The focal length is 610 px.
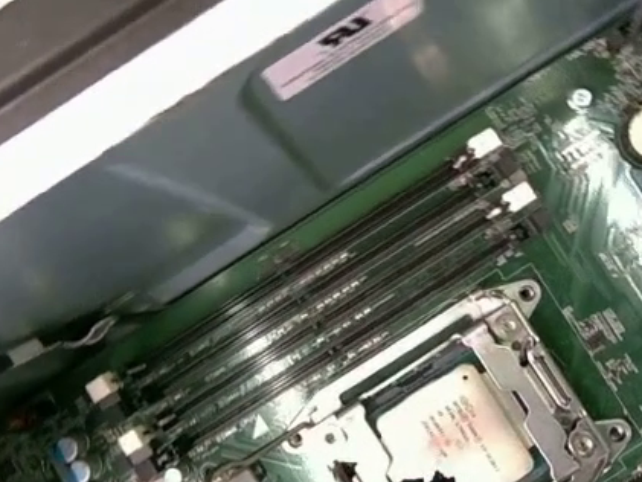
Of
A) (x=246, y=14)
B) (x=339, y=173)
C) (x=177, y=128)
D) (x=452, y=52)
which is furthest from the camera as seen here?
(x=339, y=173)

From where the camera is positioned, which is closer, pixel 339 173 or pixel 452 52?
pixel 452 52

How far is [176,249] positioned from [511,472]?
12.7cm

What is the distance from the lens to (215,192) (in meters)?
0.140

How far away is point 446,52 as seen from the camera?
5.48 inches

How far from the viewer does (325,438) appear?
0.202 meters

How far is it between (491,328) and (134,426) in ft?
0.397

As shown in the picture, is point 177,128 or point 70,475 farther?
point 70,475

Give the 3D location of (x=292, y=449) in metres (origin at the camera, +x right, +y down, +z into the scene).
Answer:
(-0.010, 0.072, 0.208)

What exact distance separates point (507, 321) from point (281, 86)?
0.126m

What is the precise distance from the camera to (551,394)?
19.2 centimetres

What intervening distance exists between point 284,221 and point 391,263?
3.9 centimetres

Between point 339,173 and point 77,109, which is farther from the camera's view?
point 339,173

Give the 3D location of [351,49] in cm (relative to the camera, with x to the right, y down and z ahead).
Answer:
(0.6, -3.4, 10.7)

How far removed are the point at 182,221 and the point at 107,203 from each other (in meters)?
0.037

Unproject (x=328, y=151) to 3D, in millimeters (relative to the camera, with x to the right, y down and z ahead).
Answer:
(2, -23, 160)

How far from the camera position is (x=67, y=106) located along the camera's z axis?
6.6 centimetres

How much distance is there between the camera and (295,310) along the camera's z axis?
0.209 m

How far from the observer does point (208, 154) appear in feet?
0.381

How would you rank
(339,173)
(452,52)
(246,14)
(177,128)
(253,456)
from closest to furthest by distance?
(246,14) < (177,128) < (452,52) < (339,173) < (253,456)

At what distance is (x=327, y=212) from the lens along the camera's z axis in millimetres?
211

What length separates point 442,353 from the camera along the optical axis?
0.200 metres
